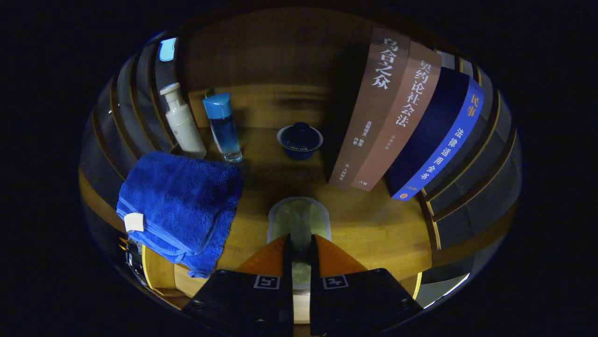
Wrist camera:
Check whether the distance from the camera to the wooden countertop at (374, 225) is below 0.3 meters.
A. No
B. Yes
B

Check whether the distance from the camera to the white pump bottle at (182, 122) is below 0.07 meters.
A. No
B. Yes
A

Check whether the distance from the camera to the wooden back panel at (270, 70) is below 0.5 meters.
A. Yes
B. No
A

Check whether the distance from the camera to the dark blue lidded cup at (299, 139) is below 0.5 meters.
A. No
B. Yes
B

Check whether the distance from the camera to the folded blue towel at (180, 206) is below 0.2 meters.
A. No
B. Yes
B

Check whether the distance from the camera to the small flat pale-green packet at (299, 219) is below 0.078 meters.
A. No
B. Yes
A

